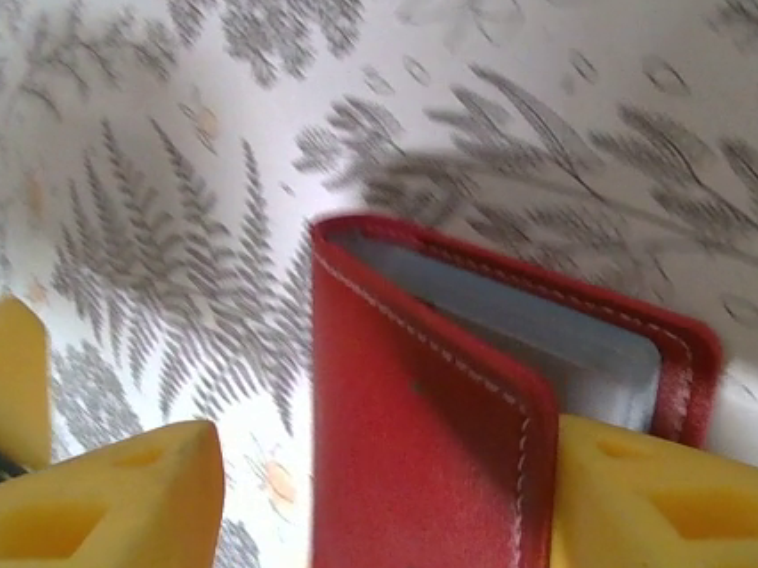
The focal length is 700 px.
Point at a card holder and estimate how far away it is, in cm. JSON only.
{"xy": [454, 349], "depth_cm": 9.6}
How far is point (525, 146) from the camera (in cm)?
12.2
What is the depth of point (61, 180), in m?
0.253
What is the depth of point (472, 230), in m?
0.133
